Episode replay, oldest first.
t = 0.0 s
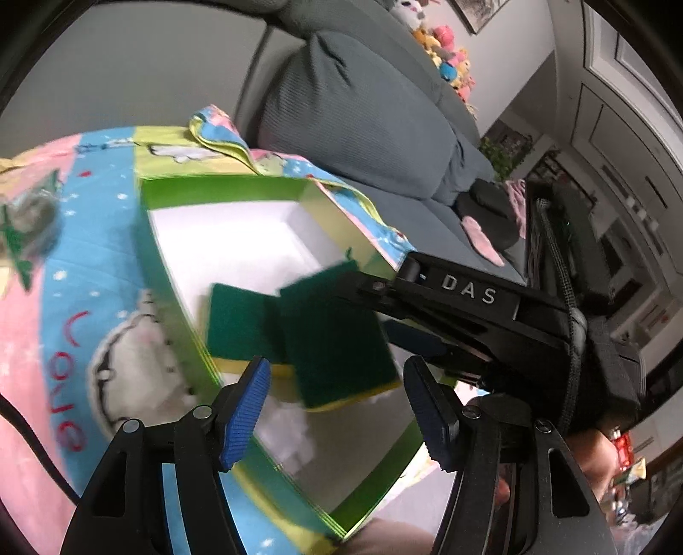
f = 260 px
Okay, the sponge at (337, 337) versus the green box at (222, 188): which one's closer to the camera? the sponge
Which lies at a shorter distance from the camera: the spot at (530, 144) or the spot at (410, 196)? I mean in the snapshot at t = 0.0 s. the spot at (410, 196)
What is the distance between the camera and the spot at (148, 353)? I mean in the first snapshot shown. 157 millimeters
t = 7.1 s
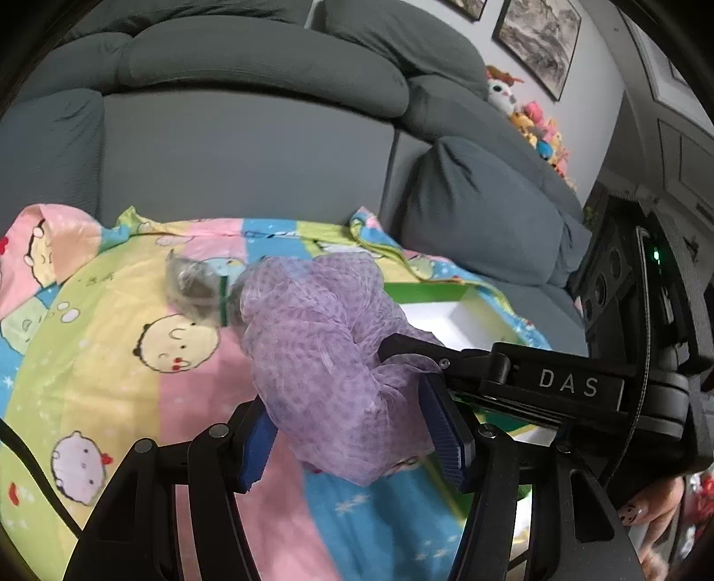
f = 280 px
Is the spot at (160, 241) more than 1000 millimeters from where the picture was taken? no
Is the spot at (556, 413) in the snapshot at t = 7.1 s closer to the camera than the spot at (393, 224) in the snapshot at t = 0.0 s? yes
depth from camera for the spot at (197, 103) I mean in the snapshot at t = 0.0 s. 397 millimeters
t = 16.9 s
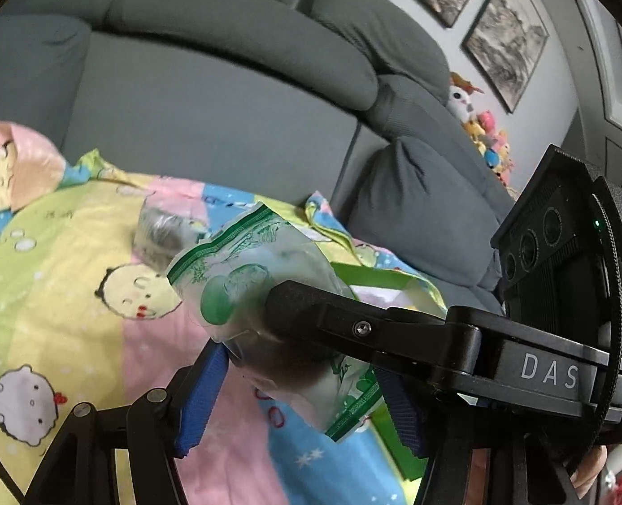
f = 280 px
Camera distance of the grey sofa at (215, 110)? 548 millimeters
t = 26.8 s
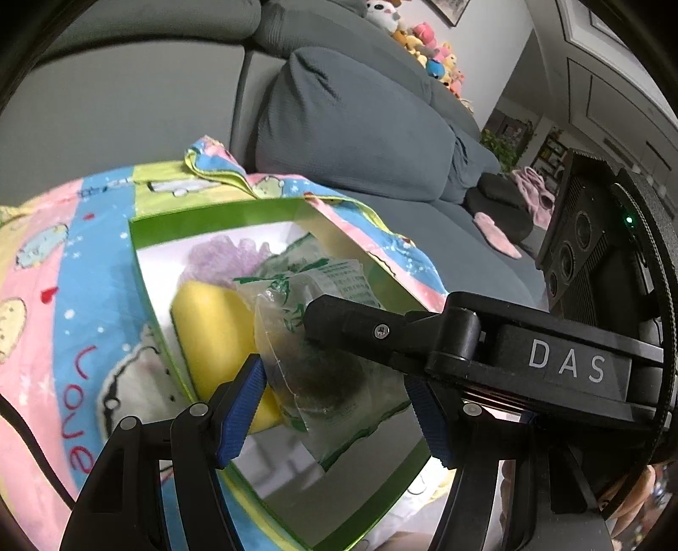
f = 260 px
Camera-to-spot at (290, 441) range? 170 millimeters
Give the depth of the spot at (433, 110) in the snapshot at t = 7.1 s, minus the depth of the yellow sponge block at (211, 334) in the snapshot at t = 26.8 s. 453 millimeters
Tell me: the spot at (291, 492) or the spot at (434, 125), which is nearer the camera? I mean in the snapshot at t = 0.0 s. the spot at (291, 492)
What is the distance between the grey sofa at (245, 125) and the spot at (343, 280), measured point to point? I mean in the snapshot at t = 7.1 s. 563 millimeters
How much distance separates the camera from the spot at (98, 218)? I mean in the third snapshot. 336 millimeters
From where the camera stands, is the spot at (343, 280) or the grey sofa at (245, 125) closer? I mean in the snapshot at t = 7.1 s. the spot at (343, 280)
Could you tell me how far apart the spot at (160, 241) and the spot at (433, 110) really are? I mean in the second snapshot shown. 731 millimeters
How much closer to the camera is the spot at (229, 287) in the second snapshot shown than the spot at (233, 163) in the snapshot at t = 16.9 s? 329 millimeters
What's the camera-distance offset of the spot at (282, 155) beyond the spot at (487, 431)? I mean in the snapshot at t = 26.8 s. 424 millimeters
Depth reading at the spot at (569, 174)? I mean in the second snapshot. 1130 millimeters
